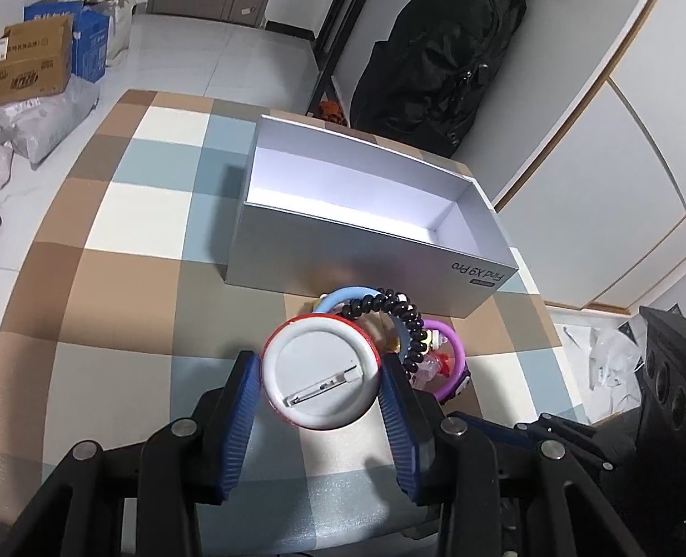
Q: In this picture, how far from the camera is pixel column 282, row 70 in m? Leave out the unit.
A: 1.503
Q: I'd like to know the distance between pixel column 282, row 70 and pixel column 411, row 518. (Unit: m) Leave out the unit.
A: 1.835
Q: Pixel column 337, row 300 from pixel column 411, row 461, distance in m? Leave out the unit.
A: 0.117
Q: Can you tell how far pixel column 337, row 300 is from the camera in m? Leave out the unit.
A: 0.182
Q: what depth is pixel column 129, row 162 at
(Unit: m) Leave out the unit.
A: 0.215
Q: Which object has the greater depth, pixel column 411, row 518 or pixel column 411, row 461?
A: pixel column 411, row 518
